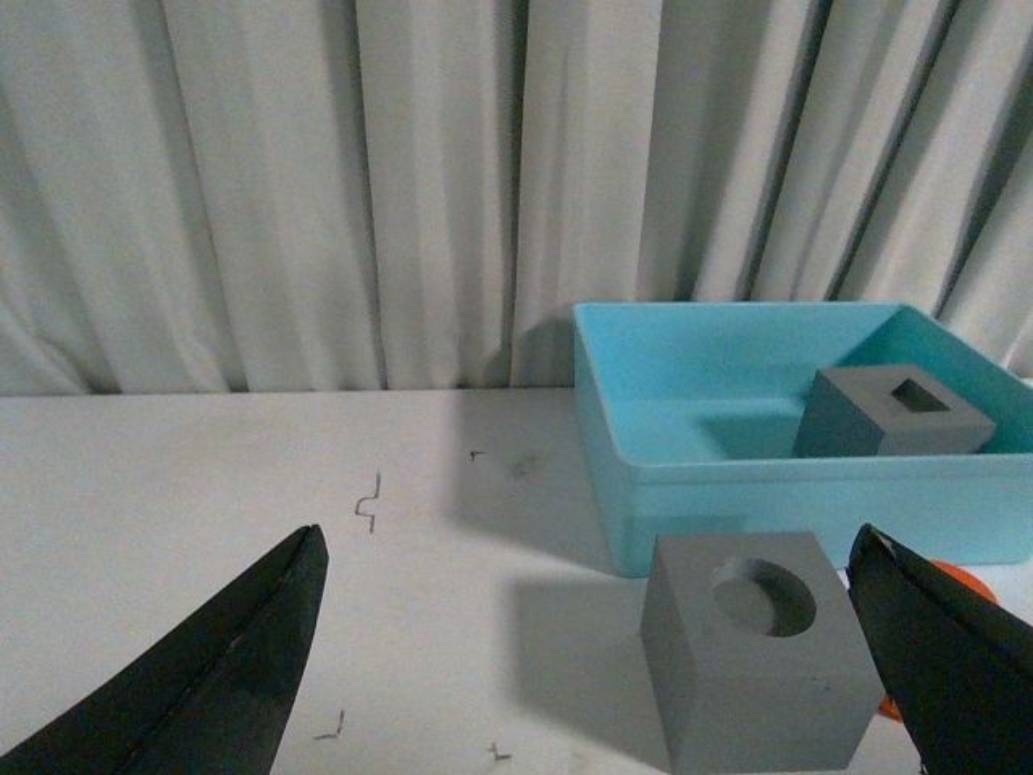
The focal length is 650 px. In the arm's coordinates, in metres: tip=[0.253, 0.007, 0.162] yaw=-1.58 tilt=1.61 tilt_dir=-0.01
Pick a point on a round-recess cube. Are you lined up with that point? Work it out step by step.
Round-recess cube: at (762, 662)
Where the gripper would land, going straight down: below the image
Error right in the image ~ 0.105 m
Error up in the image ~ 0.115 m
Image right, in the arm's axes = (cos(yaw), sin(yaw)) = (cos(-1.58), sin(-1.58)) = (-0.009, -1.000)
Image up, in the arm's axes = (-sin(yaw), cos(yaw)) = (1.000, -0.009)
Move = error right * image right + error up * image up = 0.105 * (-0.009, -1.000) + 0.115 * (1.000, -0.009) = (0.114, -0.106) m
Goal = tip + move = (0.253, 0.007) + (0.114, -0.106) = (0.367, -0.099) m
Length of the move = sqrt(0.114**2 + (-0.106)**2) = 0.156 m
Lined up (within 0.02 m)? 0.156 >= 0.02, so no
